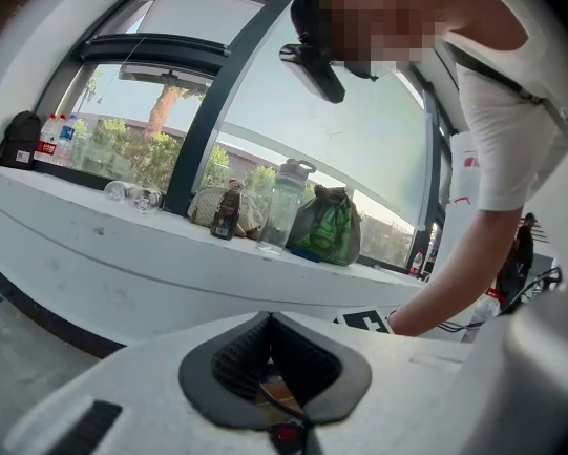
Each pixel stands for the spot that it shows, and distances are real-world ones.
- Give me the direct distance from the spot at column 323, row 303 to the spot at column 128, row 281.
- roughly 44.0 cm
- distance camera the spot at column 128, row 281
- roughly 20.1 cm
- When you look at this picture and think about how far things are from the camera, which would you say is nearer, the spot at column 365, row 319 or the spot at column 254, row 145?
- the spot at column 365, row 319
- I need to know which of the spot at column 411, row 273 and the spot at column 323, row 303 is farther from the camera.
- the spot at column 411, row 273
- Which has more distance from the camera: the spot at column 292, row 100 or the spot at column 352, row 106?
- the spot at column 352, row 106
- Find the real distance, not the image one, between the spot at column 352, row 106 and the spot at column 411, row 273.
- roughly 125.9 cm
